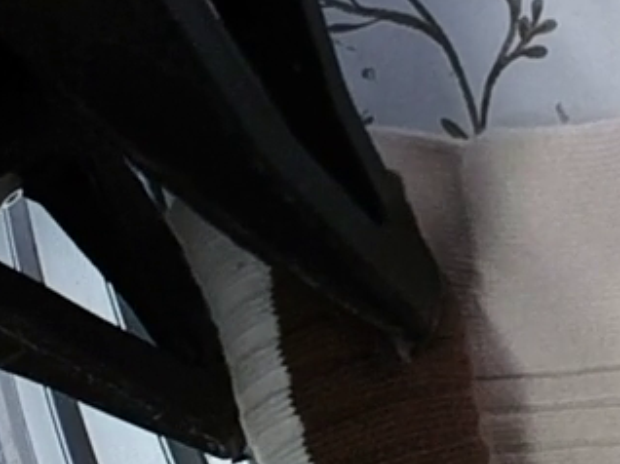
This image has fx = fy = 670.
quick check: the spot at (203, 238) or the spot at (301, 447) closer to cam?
Comparing how far the spot at (203, 238) and the spot at (301, 447) are from the camera, the nearer is the spot at (301, 447).
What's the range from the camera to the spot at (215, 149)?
Judging by eye, the spot at (215, 149) is 6.6 cm from the camera.
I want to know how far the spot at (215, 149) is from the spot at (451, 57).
The Euclidean distance from the spot at (215, 149) to the spot at (451, 57) measures 7.5 cm.
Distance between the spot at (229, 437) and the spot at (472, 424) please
distance from the spot at (229, 437) to the spot at (472, 424) is roughly 3.7 cm
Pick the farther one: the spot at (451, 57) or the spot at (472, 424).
Of the two, the spot at (451, 57) and the spot at (472, 424), the farther is the spot at (451, 57).
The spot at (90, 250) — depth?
The spot at (90, 250) appears at a camera distance of 11.8 cm.
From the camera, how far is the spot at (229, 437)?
The distance from the camera to the spot at (229, 437) is 10.0 cm.
